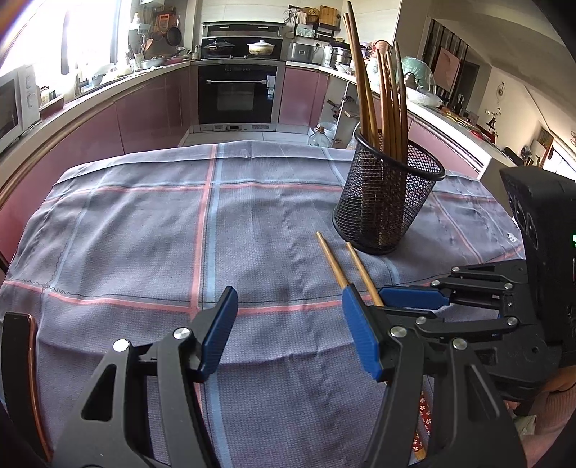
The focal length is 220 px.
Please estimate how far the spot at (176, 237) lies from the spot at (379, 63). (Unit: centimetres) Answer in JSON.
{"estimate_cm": 28.3}
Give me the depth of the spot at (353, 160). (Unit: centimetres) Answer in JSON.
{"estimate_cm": 18.6}
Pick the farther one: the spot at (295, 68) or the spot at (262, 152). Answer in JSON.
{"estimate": "spot at (295, 68)"}
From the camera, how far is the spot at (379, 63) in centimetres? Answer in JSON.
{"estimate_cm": 17.9}
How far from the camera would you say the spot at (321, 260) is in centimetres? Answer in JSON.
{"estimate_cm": 19.4}
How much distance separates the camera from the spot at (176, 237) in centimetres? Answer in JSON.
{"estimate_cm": 18.5}
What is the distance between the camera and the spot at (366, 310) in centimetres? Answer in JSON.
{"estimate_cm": 9.4}
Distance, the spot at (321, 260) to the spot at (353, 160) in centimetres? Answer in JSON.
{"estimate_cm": 9.4}
